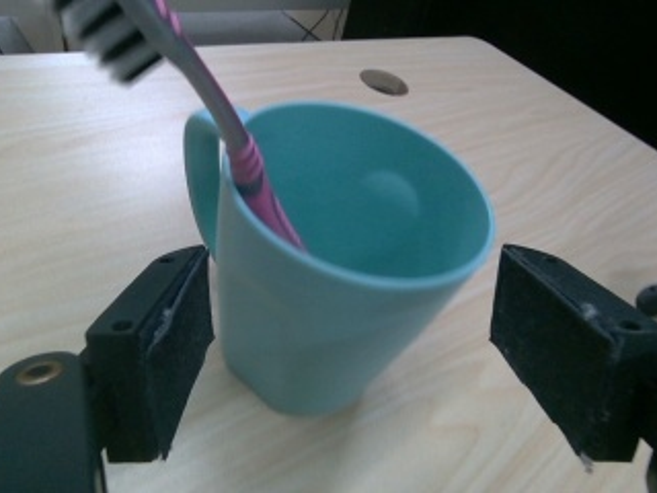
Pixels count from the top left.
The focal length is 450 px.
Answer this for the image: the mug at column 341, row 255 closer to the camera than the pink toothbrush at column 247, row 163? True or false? false
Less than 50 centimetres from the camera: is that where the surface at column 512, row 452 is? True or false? true
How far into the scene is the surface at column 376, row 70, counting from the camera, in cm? Depth: 44.5 centimetres.
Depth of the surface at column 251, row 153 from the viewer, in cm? It's about 11.8 centimetres away.
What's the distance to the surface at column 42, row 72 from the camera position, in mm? Around 300 millimetres.
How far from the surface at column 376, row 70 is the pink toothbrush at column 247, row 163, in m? approx 0.366 metres
